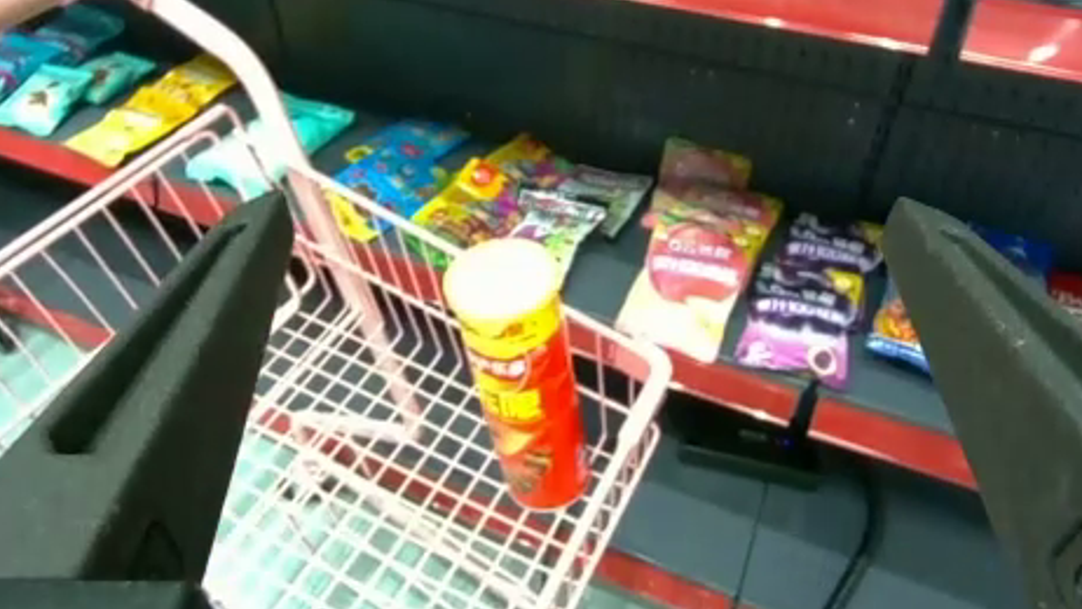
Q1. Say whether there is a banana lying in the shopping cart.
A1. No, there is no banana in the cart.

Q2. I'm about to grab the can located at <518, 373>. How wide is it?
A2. 64 mm

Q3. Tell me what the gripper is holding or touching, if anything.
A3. The gripper's jaws are open and don't appear to be holding anything.

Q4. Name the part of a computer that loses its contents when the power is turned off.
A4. RAM

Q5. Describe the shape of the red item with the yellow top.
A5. It is a tall cylinder.

